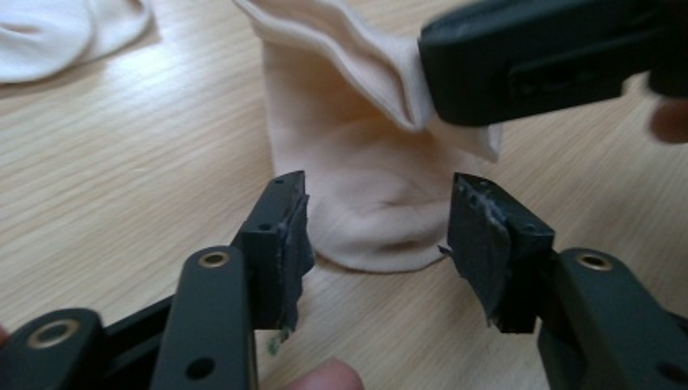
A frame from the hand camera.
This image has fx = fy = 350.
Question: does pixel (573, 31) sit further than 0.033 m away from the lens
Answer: Yes.

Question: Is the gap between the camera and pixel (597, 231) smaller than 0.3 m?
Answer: Yes.

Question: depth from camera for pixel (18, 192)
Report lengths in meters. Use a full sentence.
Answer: The range from the camera to pixel (18, 192) is 0.113 m.

